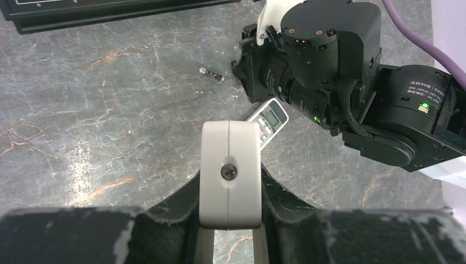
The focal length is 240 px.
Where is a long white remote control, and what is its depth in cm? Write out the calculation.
Location: (269, 115)
Edge pixels: (255, 111), (277, 133)
Span in the image = sqrt((277 - 255)**2 + (133 - 111)**2) = 31 px
Actual span ~ 5.5 cm
Depth = focal length * actual span / span in the image = 240 * 5.5 / 31 = 42.6 cm
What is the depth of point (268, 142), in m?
0.40
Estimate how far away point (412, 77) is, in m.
0.20
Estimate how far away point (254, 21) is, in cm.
42.1
